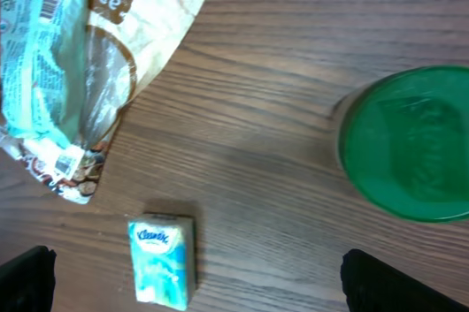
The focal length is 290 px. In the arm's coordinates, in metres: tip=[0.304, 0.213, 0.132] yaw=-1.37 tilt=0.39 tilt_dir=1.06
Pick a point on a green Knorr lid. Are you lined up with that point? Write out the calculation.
Green Knorr lid: pixel (415, 144)
Spot straight below the gripper: (259, 173)
Gap right in the image ≈ 0.074 m
Gap up in the image ≈ 0.036 m
Image right, in the arm's axes = (cos(yaw), sin(yaw)) = (cos(-1.37), sin(-1.37)) = (0.199, -0.980)
Image up, in the arm's axes = (-sin(yaw), cos(yaw)) = (0.980, 0.199)
Move = gap right × image right + gap up × image up = 0.074 × (0.199, -0.980) + 0.036 × (0.980, 0.199) = (0.050, -0.065) m
New position = tip + move = (0.304, 0.213) + (0.050, -0.065) = (0.354, 0.148) m
Length of the move = √(0.050² + (-0.065)²) = 0.082 m
Lined up (within 0.02 m)? 0.082 ≥ 0.02, so no
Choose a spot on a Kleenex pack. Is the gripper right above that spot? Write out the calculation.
Kleenex pack: pixel (161, 239)
Spot straight below the gripper: (259, 173)
Gap right in the image ≈ -0.073 m
Gap up in the image ≈ -0.056 m
Image right, in the arm's axes = (cos(yaw), sin(yaw)) = (cos(-1.37), sin(-1.37)) = (0.199, -0.980)
Image up, in the arm's axes = (-sin(yaw), cos(yaw)) = (0.980, 0.199)
Move = gap right × image right + gap up × image up = -0.073 × (0.199, -0.980) + (-0.056) × (0.980, 0.199) = (-0.069, 0.060) m
New position = tip + move = (0.304, 0.213) + (-0.069, 0.060) = (0.235, 0.273) m
Length of the move = √((-0.069)² + 0.060²) = 0.091 m
Lined up (within 0.02 m)? 0.091 ≥ 0.02, so no
